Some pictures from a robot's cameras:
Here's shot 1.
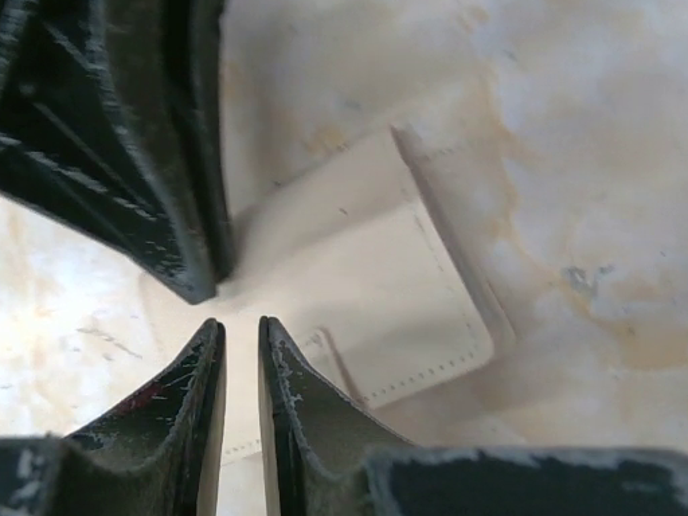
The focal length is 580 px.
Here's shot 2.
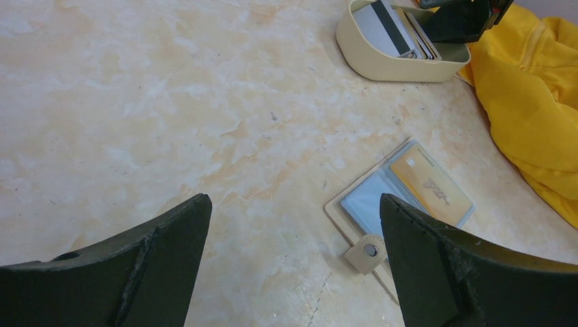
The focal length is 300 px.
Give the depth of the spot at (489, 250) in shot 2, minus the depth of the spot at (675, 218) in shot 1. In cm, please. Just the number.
-9.3

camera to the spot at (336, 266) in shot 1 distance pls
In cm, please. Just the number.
17.9

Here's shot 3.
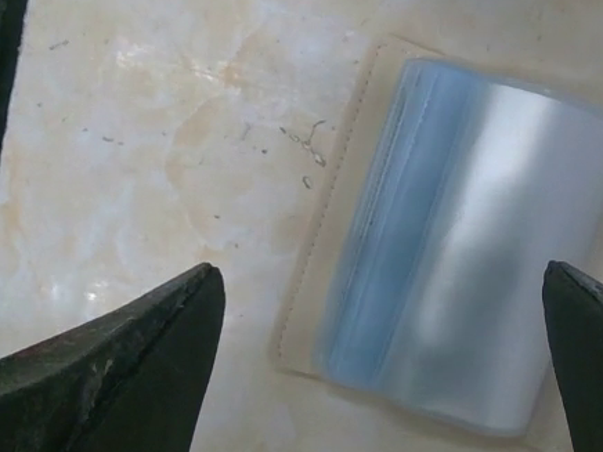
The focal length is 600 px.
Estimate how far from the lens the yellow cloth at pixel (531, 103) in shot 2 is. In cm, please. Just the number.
35.9

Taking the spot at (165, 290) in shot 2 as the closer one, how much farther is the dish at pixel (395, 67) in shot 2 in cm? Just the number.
25.0

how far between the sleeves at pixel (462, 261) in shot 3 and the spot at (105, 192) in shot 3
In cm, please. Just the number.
11.1

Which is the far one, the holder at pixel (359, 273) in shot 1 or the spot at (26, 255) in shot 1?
spot at (26, 255) in shot 1

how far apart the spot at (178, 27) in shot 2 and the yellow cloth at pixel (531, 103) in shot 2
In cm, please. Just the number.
41.9

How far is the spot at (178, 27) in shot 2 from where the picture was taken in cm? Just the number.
29.6

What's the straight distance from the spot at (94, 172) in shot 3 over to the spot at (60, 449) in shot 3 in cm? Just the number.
12.4

